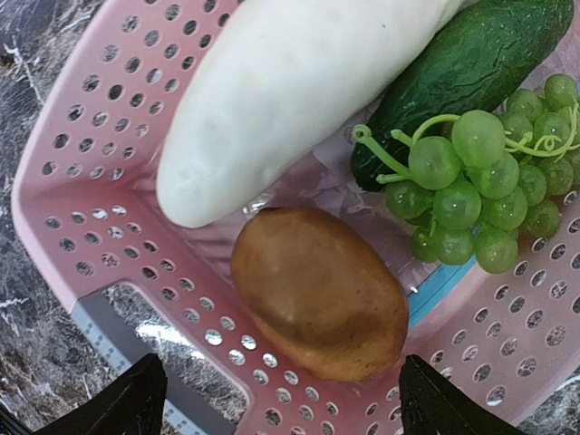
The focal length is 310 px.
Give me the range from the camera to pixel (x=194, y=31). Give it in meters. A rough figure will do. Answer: 0.12
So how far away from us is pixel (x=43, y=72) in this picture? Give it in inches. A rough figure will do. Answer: 8
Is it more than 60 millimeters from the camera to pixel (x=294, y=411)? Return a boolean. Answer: true
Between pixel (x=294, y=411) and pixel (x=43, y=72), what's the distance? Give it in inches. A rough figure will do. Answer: 13
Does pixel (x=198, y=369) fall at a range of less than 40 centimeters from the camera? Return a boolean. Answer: true
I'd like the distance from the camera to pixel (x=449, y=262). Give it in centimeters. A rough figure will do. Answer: 10
